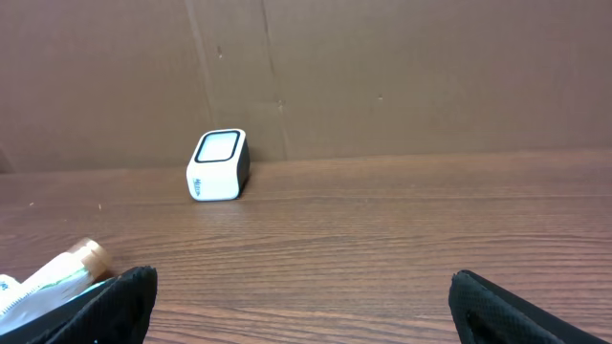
Right now, the gold cap at (90, 252) is 35.9cm from the gripper tips.
